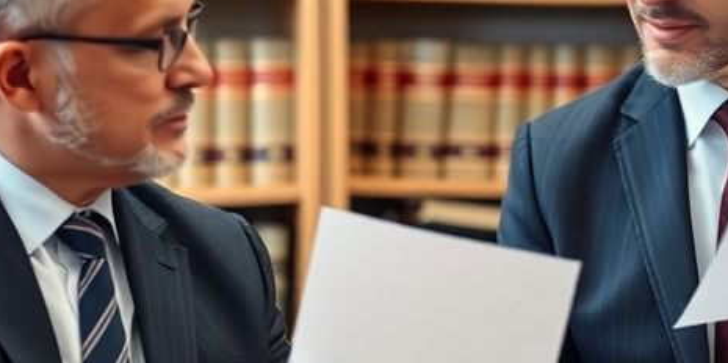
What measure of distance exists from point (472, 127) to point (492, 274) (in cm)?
196

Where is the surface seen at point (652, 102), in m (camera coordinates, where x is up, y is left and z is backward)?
(0.10, -0.36, -1.96)

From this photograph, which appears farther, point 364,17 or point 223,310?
point 364,17

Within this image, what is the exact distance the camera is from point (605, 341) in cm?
187

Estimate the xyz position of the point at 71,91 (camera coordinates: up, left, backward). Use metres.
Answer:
(0.08, 0.26, -1.46)

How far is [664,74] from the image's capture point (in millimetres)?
1860

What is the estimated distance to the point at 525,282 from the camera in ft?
3.73

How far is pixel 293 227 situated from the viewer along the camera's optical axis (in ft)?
10.4

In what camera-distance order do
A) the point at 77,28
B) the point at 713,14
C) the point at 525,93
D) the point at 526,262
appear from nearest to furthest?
the point at 526,262
the point at 77,28
the point at 713,14
the point at 525,93

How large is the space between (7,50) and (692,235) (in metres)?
0.83

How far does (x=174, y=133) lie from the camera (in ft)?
4.97

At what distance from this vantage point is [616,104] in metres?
2.01

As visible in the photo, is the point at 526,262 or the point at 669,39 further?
the point at 669,39

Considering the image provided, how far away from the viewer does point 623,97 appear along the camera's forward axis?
203 centimetres

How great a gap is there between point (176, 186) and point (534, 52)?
2.45 feet

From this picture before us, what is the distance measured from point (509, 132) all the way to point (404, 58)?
25 centimetres

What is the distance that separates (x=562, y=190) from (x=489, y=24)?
139cm

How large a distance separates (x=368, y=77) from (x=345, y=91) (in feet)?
0.50

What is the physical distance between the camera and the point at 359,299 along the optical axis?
1.14 metres

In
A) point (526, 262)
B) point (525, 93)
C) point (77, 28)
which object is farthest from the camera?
point (525, 93)

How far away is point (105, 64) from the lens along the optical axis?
146cm

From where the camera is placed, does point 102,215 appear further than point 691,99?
No

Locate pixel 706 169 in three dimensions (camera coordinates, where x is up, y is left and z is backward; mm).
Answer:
(14, -412, -1913)
